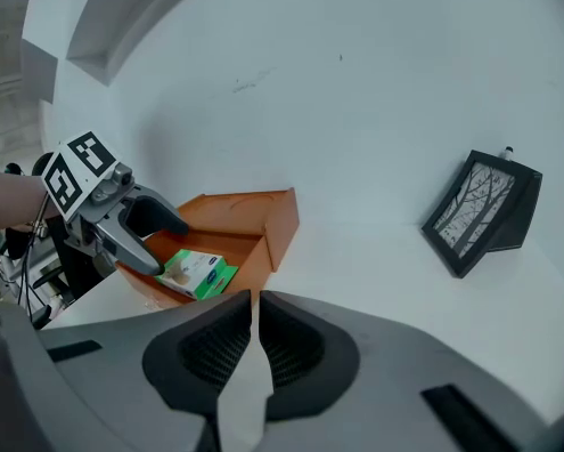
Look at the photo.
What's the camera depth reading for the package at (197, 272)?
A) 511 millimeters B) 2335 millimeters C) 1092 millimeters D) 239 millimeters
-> D
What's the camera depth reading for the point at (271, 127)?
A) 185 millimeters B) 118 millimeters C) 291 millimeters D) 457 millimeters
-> C
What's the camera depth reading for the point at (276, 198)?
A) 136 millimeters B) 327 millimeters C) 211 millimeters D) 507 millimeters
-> B
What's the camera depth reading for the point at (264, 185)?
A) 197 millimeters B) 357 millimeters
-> B
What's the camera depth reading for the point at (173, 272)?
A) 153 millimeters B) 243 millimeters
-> B
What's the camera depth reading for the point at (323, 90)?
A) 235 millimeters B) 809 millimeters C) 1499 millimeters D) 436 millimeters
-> A
